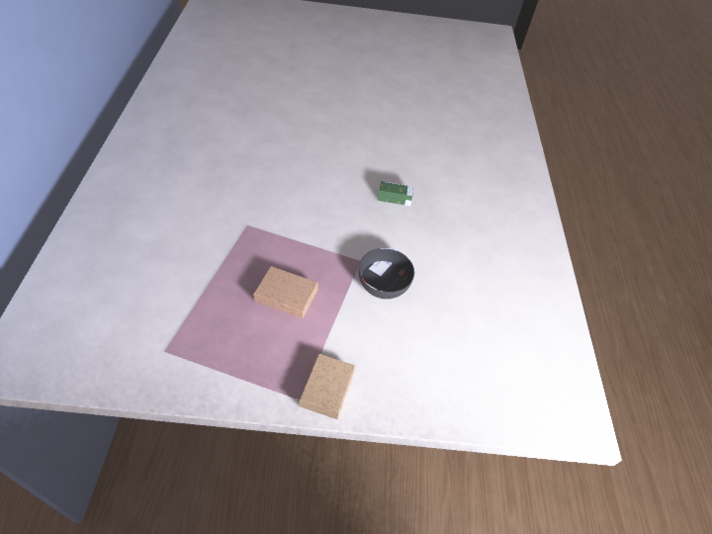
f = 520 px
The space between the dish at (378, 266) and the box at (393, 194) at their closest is 15.2 cm.
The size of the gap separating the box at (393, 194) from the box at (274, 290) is 26.1 cm.
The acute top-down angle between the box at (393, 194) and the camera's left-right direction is 8 deg.
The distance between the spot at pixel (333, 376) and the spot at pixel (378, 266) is 25.0 cm.
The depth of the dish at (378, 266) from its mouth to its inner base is 2.9 cm.
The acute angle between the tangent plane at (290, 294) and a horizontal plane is 0 deg.
